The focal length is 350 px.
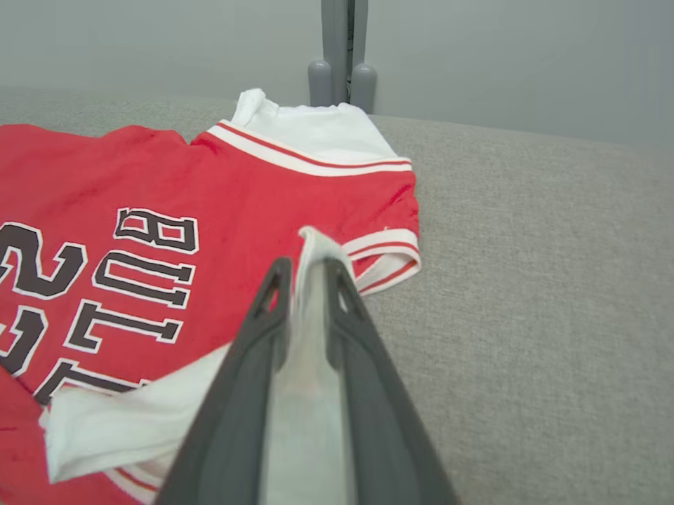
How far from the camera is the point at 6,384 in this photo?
0.160m

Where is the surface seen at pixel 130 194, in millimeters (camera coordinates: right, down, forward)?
(-143, -40, 225)

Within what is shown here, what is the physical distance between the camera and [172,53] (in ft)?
1.816

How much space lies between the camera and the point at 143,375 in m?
0.167

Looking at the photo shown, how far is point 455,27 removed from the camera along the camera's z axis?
441 mm

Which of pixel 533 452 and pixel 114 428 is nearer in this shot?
pixel 114 428

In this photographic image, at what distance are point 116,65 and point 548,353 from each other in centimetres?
77.7

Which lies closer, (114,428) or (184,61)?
(114,428)

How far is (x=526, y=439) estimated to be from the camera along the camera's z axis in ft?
0.522

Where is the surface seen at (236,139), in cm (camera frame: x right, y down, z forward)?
(-7.5, -8.5, 24.9)

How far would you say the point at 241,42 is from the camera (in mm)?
516

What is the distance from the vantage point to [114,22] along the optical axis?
0.524 metres

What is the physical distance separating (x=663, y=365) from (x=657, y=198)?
12.5 cm

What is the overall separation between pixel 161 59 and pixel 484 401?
2.244 feet

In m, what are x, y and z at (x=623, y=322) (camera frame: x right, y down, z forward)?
(0.152, 0.037, 0.189)

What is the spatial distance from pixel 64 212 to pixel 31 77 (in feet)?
2.370

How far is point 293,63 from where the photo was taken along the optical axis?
52.9 cm

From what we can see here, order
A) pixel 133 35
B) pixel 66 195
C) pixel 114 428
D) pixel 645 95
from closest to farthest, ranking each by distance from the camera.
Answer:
pixel 114 428 → pixel 66 195 → pixel 645 95 → pixel 133 35

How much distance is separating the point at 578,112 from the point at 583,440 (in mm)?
495

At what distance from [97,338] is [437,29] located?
506 millimetres

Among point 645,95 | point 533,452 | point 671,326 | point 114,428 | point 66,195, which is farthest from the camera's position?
point 645,95

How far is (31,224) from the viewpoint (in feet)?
0.705

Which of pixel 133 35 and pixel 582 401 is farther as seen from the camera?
pixel 133 35
